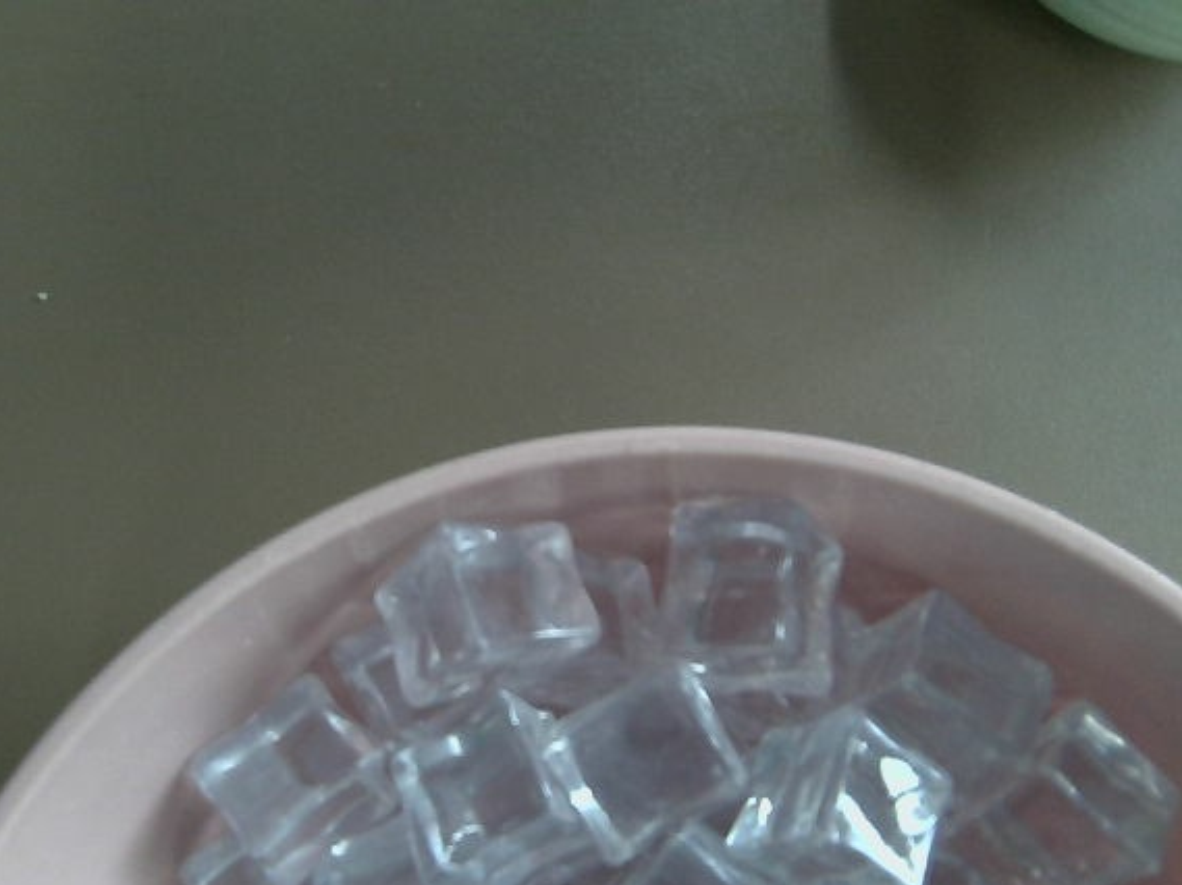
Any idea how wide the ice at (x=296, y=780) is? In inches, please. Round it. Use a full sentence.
The ice at (x=296, y=780) is approximately 1 inch in width.

